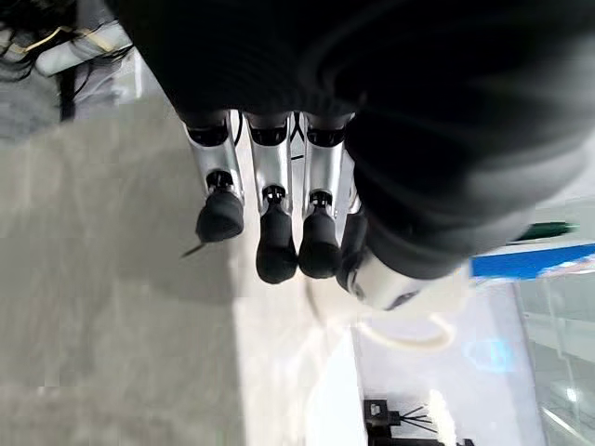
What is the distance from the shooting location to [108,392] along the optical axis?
185 millimetres

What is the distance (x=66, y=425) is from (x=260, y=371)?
0.432ft

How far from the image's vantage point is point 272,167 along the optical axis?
0.140 metres

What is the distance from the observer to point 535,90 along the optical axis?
0.146 ft

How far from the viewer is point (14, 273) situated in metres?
0.211

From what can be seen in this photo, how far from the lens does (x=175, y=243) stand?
184mm

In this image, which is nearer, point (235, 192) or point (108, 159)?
point (235, 192)

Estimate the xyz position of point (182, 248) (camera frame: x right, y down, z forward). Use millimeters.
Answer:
(-76, 5, 183)

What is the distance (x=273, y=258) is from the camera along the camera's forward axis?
0.132 m

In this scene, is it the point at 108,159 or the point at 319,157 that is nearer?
the point at 319,157

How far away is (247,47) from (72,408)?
240 millimetres

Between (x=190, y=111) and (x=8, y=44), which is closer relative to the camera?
(x=190, y=111)

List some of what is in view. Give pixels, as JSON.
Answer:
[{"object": "white cup", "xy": [409, 308]}]

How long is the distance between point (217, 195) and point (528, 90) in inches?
4.39

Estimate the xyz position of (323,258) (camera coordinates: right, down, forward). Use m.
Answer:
(0.009, 0.008, 0.129)

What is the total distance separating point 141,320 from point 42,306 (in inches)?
3.17

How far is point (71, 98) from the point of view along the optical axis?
0.786m

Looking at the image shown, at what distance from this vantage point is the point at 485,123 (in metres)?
0.049
